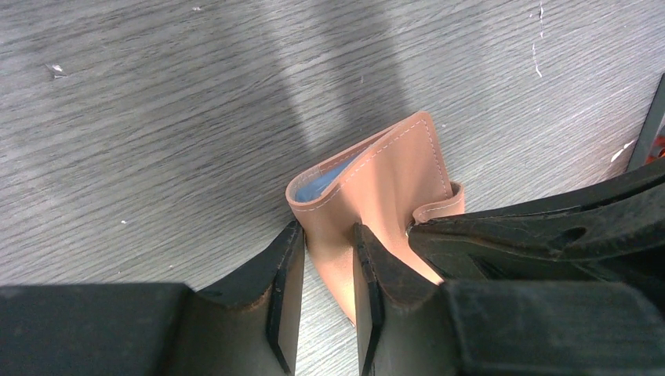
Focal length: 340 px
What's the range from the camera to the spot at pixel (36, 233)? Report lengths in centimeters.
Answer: 11.2 centimeters
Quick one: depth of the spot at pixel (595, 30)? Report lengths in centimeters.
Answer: 19.1 centimeters
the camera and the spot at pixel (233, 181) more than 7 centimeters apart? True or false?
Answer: True
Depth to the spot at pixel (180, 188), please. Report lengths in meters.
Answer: 0.126 meters
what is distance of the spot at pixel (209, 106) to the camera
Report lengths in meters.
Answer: 0.121 meters
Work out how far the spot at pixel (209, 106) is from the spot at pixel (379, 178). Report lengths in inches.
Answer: 2.9 inches
